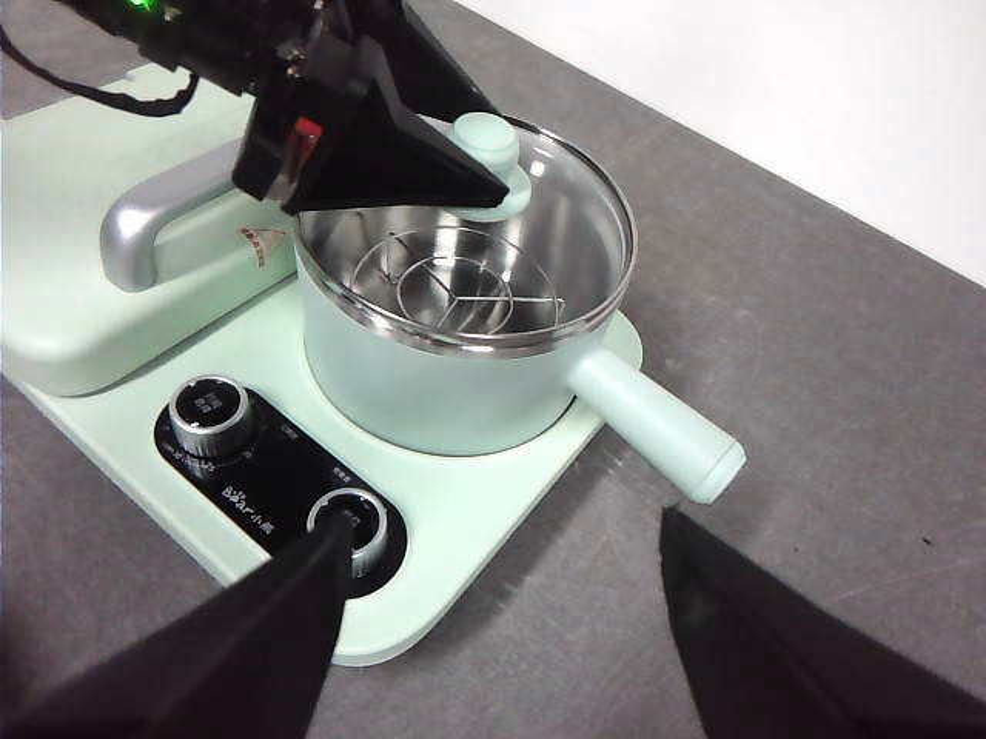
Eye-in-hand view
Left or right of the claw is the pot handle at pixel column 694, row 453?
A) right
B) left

A)

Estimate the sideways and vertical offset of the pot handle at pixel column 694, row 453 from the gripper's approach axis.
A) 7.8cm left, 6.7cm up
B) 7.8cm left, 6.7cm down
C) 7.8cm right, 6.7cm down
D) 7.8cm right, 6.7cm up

C)

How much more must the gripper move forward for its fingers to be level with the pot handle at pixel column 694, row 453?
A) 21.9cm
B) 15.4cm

B)

